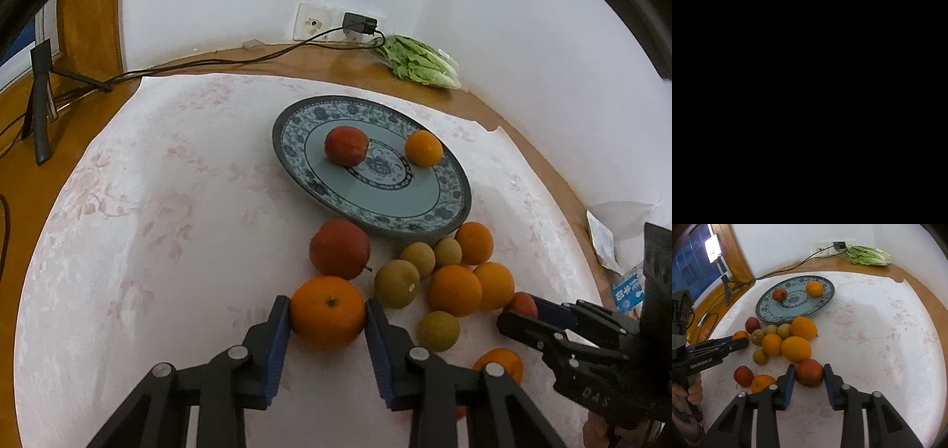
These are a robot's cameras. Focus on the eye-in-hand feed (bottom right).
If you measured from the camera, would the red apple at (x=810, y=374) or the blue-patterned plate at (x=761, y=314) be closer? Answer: red apple
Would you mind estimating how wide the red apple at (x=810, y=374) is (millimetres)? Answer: 29
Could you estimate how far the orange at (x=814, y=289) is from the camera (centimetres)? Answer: 18.6
